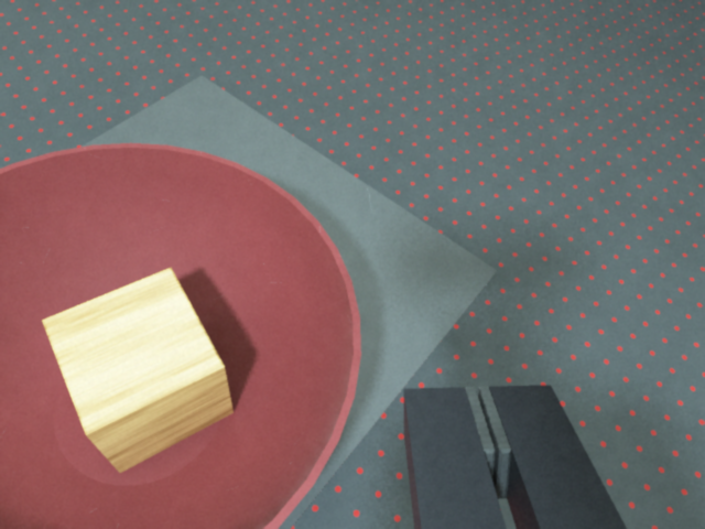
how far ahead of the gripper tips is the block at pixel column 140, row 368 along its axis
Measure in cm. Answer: 9.9 cm from the fingertips.
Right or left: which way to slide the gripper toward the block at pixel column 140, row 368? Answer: For the block at pixel column 140, row 368, it's left.
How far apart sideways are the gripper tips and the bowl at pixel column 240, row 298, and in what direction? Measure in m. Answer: Roughly 0.085 m left.
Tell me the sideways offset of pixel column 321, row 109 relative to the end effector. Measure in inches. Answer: 2.0 in left, roughly.
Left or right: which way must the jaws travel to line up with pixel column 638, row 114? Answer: Going by the photo, right.
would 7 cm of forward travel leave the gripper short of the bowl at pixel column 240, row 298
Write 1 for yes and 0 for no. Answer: 1
